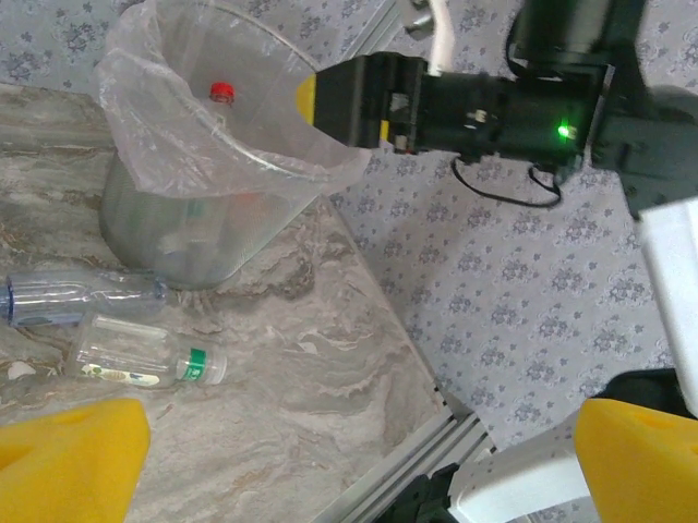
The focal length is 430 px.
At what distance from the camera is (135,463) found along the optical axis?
0.090 meters

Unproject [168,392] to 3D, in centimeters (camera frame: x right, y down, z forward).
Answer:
(-22.0, 15.5, 50.3)

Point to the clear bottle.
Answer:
(76, 296)

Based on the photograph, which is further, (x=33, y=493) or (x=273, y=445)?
(x=273, y=445)

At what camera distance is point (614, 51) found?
255 mm

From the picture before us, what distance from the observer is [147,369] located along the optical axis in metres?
0.455

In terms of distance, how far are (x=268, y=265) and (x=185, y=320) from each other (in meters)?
0.183

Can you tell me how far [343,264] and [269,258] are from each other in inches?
6.56

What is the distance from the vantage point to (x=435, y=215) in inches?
33.30

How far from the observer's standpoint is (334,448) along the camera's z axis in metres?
0.602

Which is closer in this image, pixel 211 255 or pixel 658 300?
pixel 658 300

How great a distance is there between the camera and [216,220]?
47.4cm

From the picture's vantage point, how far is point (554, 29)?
254 mm

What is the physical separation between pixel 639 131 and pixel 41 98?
0.729 metres

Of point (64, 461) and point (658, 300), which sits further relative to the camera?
point (658, 300)

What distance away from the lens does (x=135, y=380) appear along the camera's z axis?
46.0 centimetres

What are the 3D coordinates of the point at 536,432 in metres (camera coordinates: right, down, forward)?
(0.331, 0.310, 0.774)

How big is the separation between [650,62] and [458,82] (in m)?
0.467
